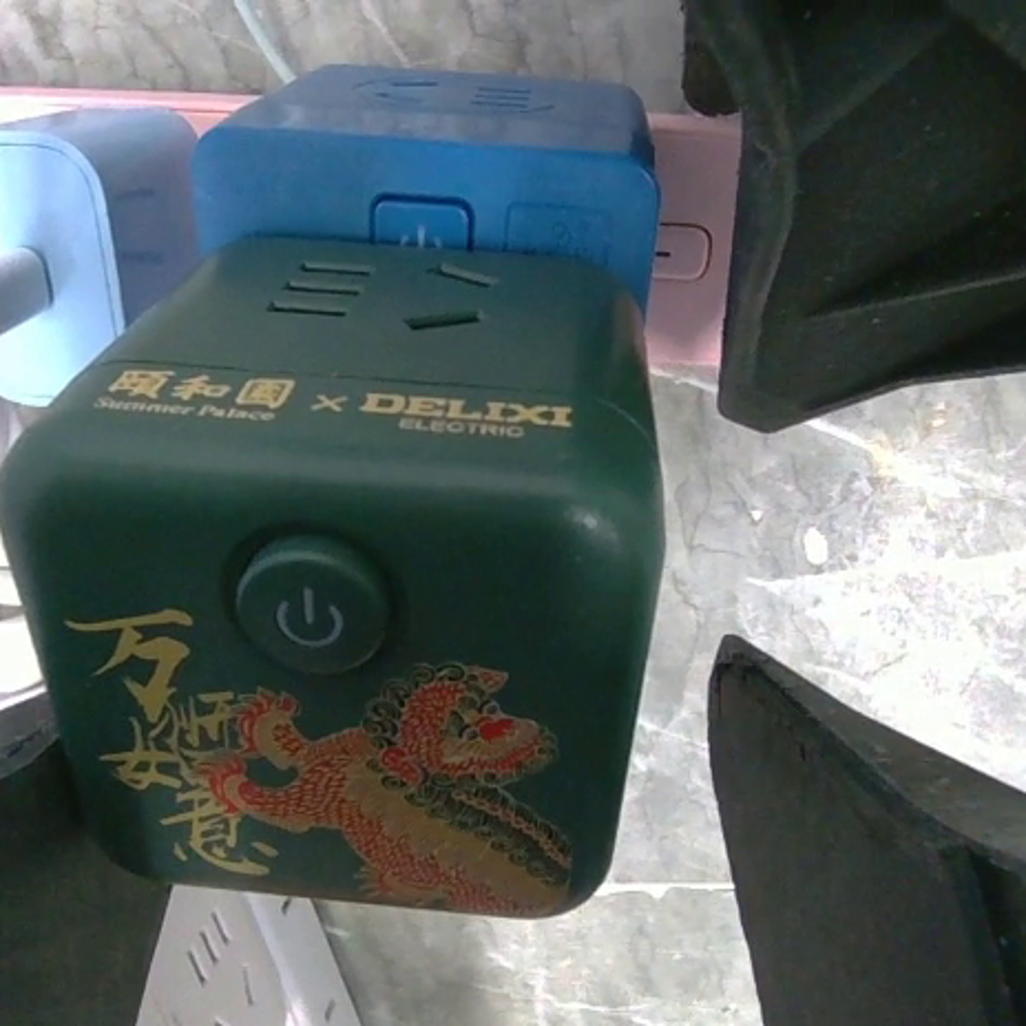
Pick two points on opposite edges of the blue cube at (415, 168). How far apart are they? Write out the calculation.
Real size ≈ 5.7 cm
Endpoints: (199, 143), (658, 198)
Apparent size = √((658 - 199)² + (198 - 143)²) = 462 px
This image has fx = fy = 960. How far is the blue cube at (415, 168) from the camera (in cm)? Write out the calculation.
Distance = focal length · real size / apparent size = 960 · 5.7 / 462 = 11.8 cm
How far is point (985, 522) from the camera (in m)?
0.214
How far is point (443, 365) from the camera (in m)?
0.090
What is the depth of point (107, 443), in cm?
7.7
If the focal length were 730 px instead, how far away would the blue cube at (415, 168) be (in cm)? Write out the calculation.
Distance = focal length · real size / apparent size = 730 · 5.7 / 462 = 9.0 cm
